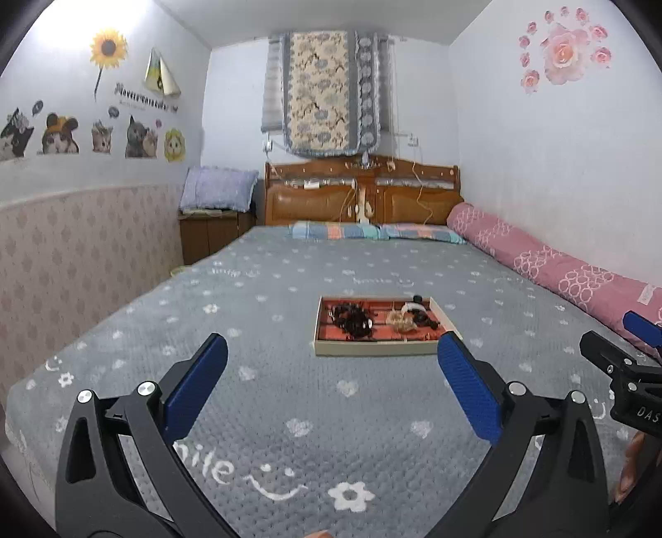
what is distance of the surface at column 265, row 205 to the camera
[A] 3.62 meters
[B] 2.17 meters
B

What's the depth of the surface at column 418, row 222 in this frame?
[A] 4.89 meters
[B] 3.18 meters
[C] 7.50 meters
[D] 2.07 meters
D

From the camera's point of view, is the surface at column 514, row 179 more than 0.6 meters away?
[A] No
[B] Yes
B

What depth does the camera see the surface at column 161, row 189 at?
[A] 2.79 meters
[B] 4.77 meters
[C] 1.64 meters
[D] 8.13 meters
C

